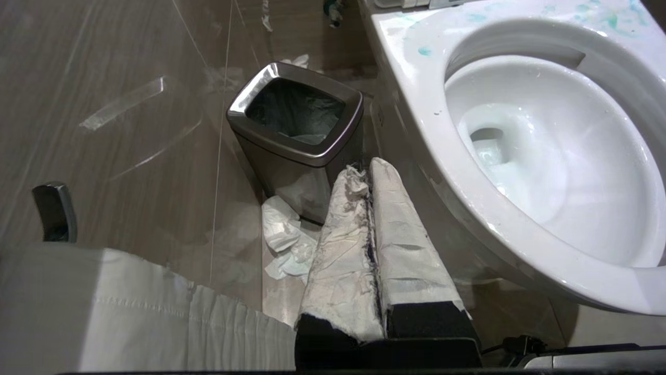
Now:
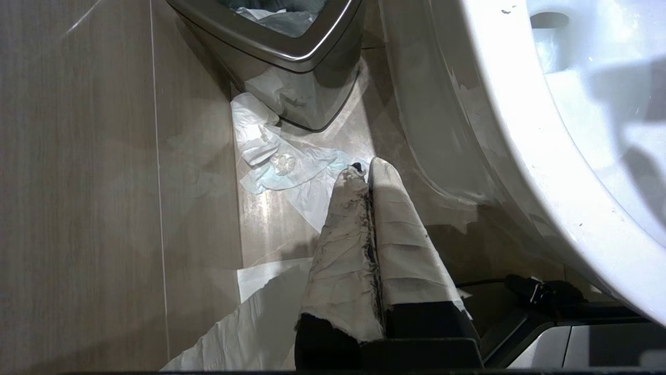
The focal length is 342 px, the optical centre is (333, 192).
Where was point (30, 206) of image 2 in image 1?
[151, 223]
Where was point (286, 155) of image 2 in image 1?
[304, 244]
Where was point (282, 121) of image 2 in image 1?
[302, 220]
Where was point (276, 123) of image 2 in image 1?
[297, 219]
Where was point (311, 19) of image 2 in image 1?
[324, 137]
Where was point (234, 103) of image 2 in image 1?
[265, 205]
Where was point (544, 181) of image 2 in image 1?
[472, 201]
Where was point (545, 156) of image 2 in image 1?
[470, 187]
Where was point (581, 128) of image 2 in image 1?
[522, 197]
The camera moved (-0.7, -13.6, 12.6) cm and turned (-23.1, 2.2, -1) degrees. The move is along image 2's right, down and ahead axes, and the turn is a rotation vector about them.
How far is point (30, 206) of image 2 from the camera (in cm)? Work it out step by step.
In image 1: (151, 223)
Lens distortion: small
With the camera's turn undone = (151, 223) rotated by (23.1, -2.2, 1) degrees = (125, 77)
Shift in y = 77 − 206 = -129 px
Pixels from centre = 77 − 192 = -115 px
Depth = (focal length × move down − pixels from centre × move ahead) / shift = (342 × (-13.6) − (-115) × 12.6) / (-129) = (-4651.2 − (-1449)) / (-129) = -3202.2 / (-129) = 24.8 cm
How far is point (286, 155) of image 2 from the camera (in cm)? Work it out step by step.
In image 1: (304, 244)
Lens distortion: small
With the camera's turn undone = (304, 244) rotated by (23.1, -2.2, 1) degrees = (290, 103)
Shift in y = 103 − 155 = -52 px
Pixels from centre = 103 − 192 = -89 px
Depth = (focal length × move down − pixels from centre × move ahead) / shift = (342 × (-13.6) − (-89) × 12.6) / (-52) = (-4651.2 − (-1121.4)) / (-52) = -3529.8 / (-52) = 67.9 cm
